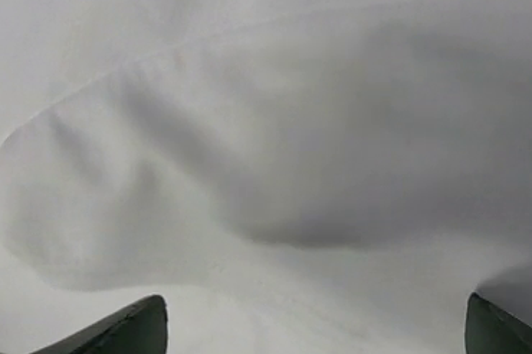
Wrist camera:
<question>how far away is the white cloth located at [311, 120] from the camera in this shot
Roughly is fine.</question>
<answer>Estimated at 15 cm.</answer>
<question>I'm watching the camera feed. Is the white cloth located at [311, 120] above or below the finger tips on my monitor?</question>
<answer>In the picture, the white cloth located at [311, 120] is above the finger tips.</answer>
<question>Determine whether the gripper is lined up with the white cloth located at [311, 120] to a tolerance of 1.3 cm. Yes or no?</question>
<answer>no</answer>
